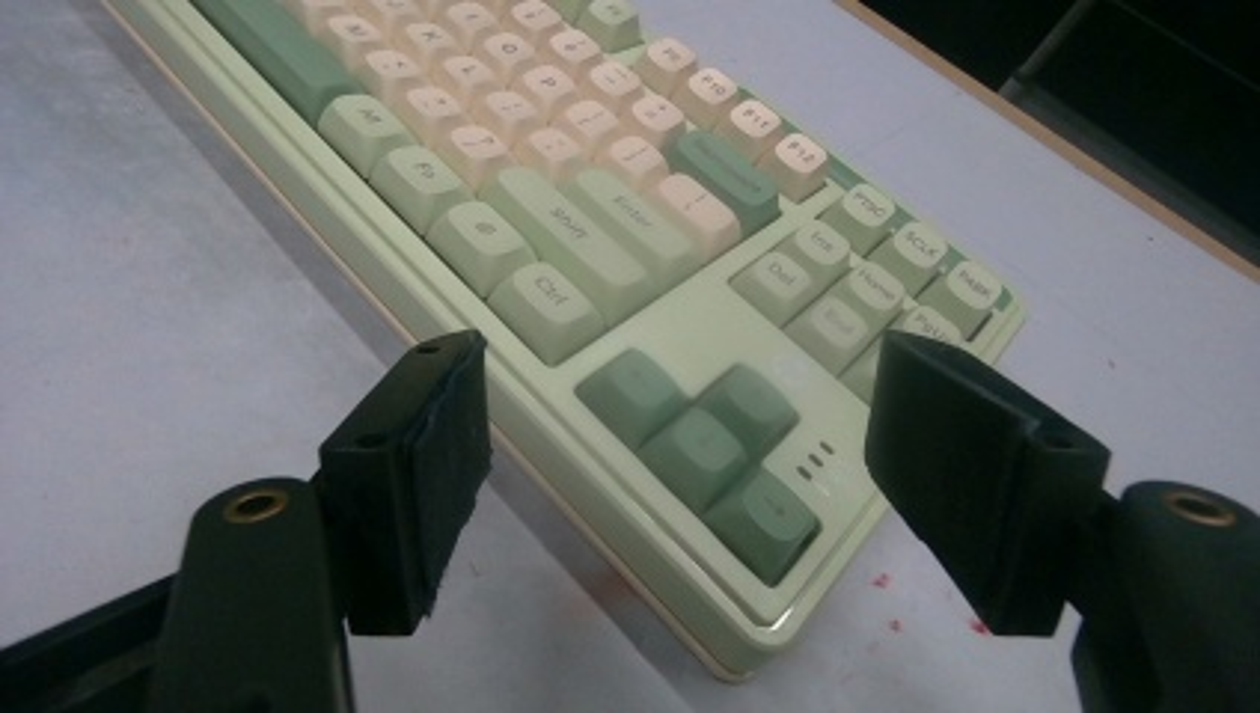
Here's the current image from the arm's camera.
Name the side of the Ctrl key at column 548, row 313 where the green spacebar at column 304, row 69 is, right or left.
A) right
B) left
B) left
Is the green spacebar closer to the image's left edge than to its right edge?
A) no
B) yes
B) yes
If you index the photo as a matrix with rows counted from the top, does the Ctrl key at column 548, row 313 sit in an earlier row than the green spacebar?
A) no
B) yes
A) no
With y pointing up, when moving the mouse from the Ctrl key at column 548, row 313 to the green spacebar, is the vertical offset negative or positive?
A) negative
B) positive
B) positive
